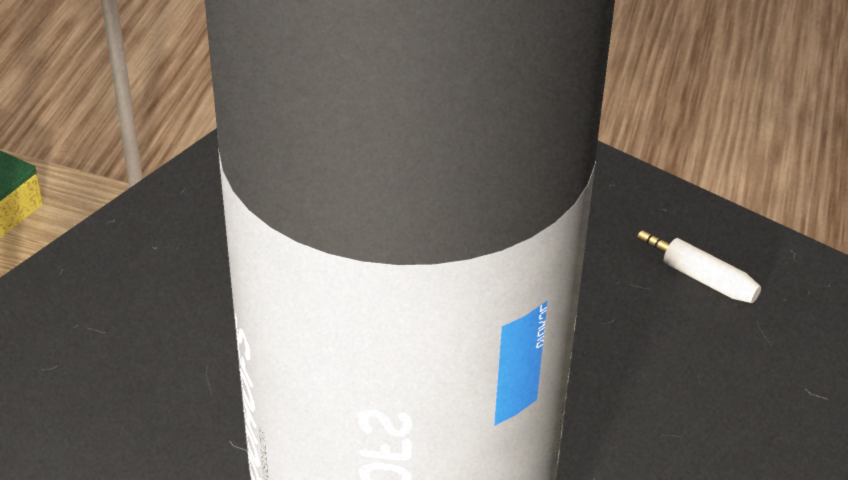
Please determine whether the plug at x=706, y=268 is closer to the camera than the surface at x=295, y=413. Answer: no
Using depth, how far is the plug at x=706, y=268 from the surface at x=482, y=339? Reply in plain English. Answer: From the plug at x=706, y=268 to the surface at x=482, y=339 it is 8.4 inches.
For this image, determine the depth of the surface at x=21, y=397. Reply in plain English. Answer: Seen from the camera, the surface at x=21, y=397 lies at a depth of 19.2 inches.
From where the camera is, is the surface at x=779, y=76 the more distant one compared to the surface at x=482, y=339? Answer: yes
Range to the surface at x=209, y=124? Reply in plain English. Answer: The range from the camera to the surface at x=209, y=124 is 43.6 inches.
